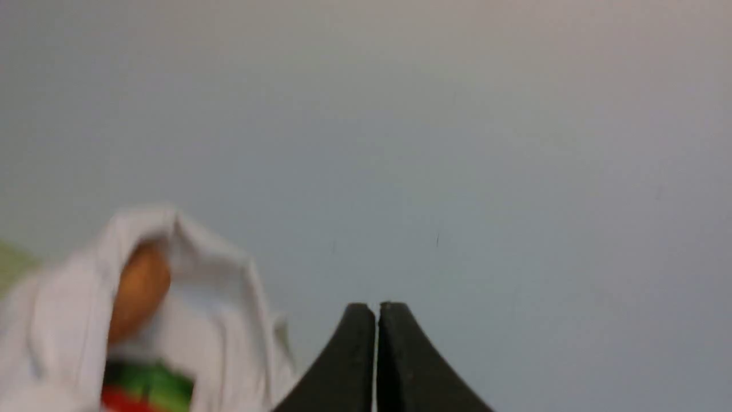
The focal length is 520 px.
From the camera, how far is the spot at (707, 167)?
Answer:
It's 17.6 in away.
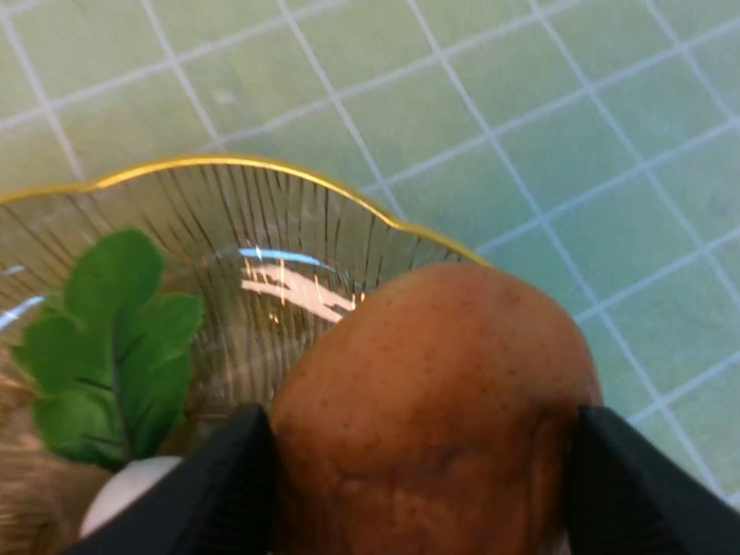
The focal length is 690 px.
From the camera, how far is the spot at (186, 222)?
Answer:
It's 8.5 in away.
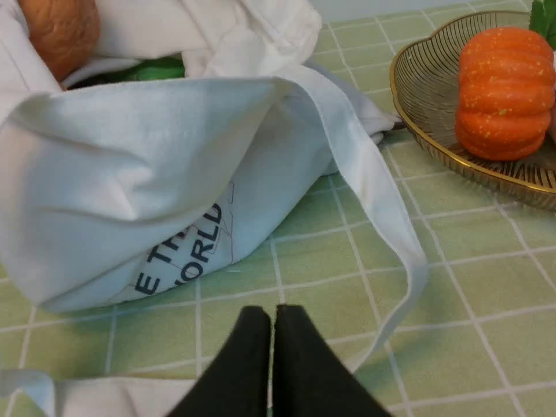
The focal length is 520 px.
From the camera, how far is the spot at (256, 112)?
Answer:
It's 10.0 in away.
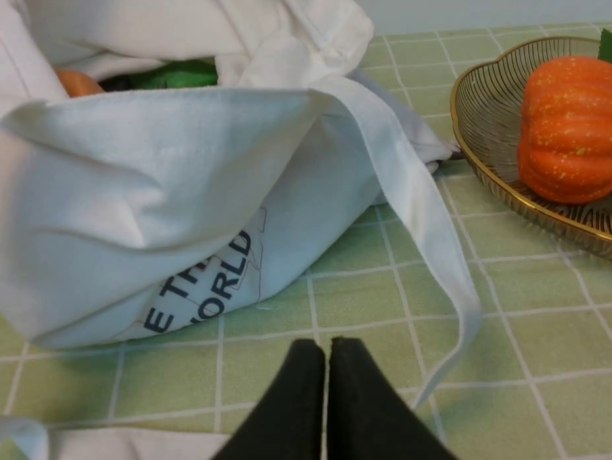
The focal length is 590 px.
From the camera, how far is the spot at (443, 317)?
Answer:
It's 11.8 in away.
